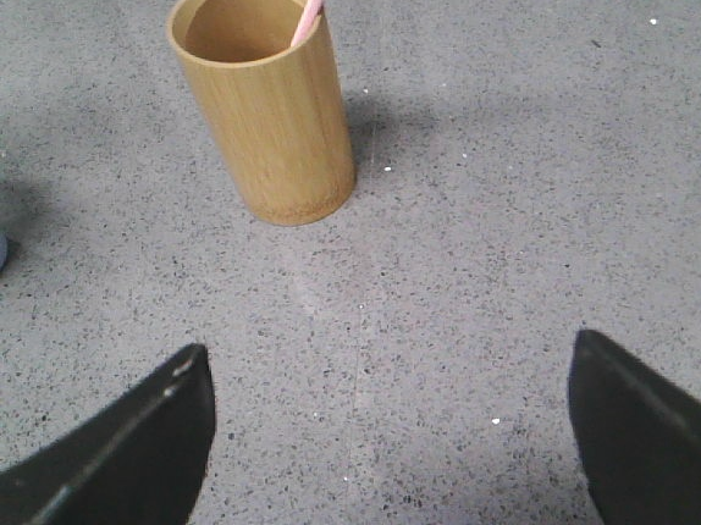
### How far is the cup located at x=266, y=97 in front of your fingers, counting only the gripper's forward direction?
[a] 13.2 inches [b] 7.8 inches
b

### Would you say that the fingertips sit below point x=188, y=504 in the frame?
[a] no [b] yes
a

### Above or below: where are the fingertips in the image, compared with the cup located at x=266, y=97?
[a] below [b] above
a

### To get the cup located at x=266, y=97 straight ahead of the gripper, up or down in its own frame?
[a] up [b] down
a

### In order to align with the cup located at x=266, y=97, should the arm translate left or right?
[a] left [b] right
a

